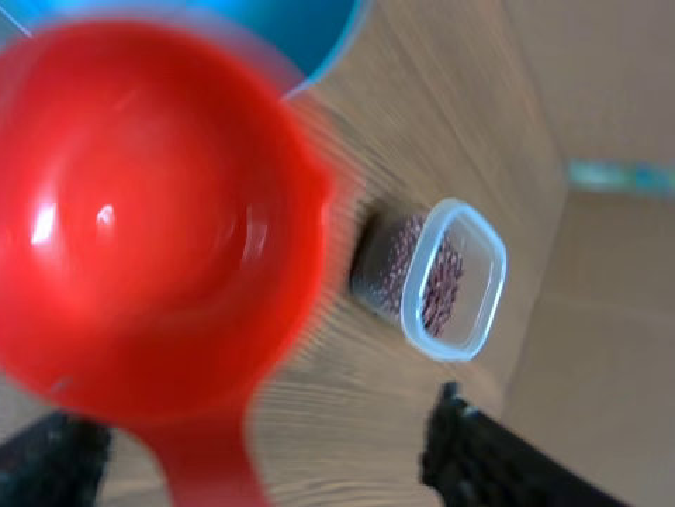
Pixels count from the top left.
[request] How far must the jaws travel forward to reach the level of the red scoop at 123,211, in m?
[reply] Around 0.014 meters forward.
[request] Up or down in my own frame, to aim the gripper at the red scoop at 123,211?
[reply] It's up.
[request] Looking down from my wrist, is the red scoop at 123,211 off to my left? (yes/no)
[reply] Yes.
